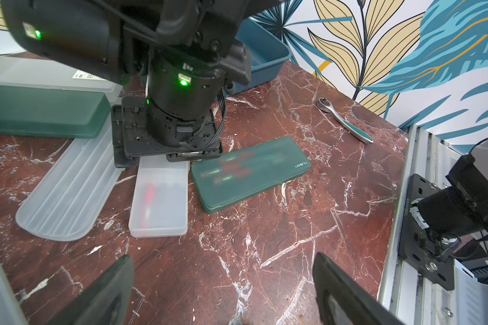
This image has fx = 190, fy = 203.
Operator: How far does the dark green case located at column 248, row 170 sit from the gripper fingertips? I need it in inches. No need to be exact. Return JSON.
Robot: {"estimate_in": 8}
